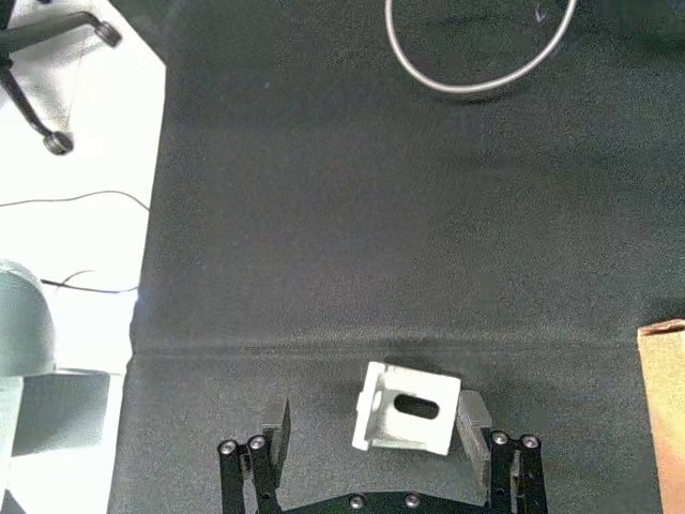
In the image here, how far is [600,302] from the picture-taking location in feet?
0.653

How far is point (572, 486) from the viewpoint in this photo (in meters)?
0.186

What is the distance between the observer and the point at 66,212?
1163mm

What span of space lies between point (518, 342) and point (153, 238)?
0.214 meters

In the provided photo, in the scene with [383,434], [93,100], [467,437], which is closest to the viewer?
[467,437]

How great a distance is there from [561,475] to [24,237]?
1.421 meters

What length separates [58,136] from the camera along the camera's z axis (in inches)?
47.04

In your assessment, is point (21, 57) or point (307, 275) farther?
point (21, 57)

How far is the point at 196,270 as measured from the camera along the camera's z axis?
0.246m

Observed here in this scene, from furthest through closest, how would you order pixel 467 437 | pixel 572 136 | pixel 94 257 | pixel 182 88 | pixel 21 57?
pixel 21 57 → pixel 94 257 → pixel 182 88 → pixel 572 136 → pixel 467 437

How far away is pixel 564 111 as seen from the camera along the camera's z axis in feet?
0.728

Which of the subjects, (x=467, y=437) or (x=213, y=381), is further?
(x=213, y=381)

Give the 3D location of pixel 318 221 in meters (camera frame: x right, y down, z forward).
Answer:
(-0.013, -0.021, 0.237)

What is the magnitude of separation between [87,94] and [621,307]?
1451 millimetres

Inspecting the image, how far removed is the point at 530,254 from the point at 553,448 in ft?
0.298

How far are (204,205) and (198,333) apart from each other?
0.252 ft

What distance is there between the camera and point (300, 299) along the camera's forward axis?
0.230 metres

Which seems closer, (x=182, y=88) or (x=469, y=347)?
(x=469, y=347)

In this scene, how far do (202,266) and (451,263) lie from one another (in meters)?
0.140

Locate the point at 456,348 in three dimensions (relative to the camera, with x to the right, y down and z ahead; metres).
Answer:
(0.057, 0.045, 0.208)

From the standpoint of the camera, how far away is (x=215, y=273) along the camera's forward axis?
0.799 ft

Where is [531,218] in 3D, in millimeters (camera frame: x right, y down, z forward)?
(97, -20, 214)

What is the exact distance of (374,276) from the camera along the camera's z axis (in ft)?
0.735
